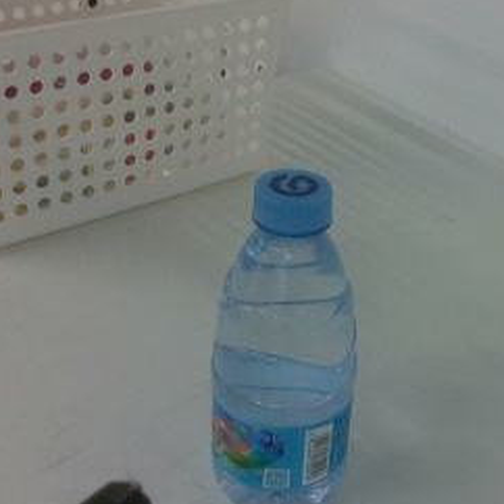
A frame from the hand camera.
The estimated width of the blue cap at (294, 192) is 0.030 metres.
